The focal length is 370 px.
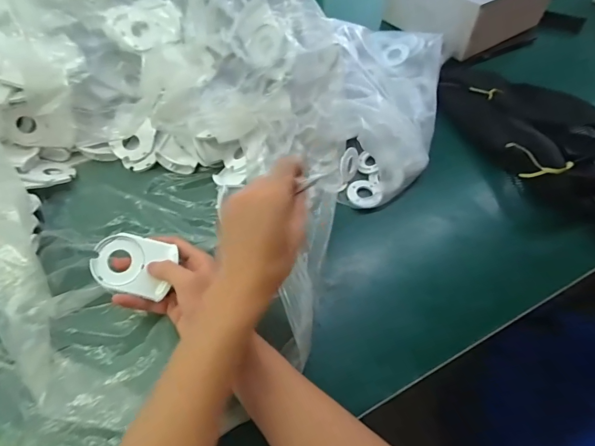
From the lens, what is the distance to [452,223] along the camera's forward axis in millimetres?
492

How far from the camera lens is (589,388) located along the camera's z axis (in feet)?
3.01

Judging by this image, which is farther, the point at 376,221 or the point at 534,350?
the point at 534,350

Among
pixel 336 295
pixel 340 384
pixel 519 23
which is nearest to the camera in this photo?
pixel 340 384

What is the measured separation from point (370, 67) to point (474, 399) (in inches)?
32.54

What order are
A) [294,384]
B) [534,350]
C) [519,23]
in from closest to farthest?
[294,384] → [519,23] → [534,350]

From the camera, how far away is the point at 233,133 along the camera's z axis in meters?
0.46

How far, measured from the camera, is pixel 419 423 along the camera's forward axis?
0.92 meters

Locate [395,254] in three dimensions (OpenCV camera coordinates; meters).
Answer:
(0.119, 0.037, 0.465)

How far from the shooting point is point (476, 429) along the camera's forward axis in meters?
0.93

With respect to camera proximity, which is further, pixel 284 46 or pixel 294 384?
pixel 284 46

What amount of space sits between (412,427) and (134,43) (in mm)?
978

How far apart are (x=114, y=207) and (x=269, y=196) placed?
26.9 centimetres

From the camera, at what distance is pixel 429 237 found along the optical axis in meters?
0.48

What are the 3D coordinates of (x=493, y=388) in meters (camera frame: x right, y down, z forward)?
(0.469, 0.397, 0.948)

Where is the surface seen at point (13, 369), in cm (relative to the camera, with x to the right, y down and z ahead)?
(-27.9, 14.3, 35.3)

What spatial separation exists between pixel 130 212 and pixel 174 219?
57 millimetres

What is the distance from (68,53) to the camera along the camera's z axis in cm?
43.6

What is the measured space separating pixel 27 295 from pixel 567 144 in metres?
0.66

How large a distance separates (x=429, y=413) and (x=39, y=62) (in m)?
1.03

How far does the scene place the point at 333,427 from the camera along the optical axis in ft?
1.01

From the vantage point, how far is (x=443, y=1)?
0.61 metres

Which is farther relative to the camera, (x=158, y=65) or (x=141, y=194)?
(x=141, y=194)
